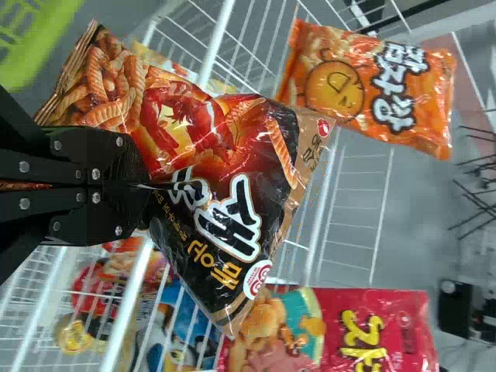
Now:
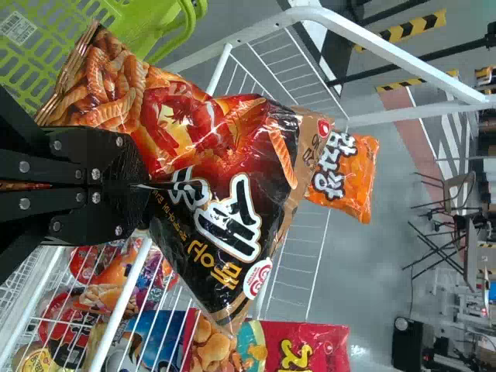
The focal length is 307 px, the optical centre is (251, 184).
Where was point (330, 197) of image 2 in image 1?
[396, 129]
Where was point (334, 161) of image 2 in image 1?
[399, 82]
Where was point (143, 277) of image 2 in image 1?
hidden
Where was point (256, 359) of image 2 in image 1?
[311, 335]
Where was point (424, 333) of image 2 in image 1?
[473, 295]
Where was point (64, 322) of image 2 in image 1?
[93, 294]
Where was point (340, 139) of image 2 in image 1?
[405, 54]
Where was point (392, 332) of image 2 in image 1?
[438, 294]
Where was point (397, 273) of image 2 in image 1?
[442, 234]
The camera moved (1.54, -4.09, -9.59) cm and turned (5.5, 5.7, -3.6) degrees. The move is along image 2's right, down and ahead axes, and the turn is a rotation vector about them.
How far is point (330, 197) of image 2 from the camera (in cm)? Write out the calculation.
Match in image 1: (396, 129)
Lens distortion: small
Without the rotation = (396, 129) rotated by (-5.5, -5.7, 3.6) degrees = (361, 168)
Parallax in x = 361 - 330 = 31 px
Pixels from centre = 361 - 251 = 110 px
Depth = (focal length * move right - pixels from centre * move ahead) / parallax = (307 * 1.54 - 110 * (-9.59)) / 31 = (472.78 - (-1054.9)) / 31 = 1527.68 / 31 = 49.3 cm
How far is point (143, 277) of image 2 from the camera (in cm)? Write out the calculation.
Match in image 1: hidden, so can't triangulate
Depth by eye ≈ 59.4 cm
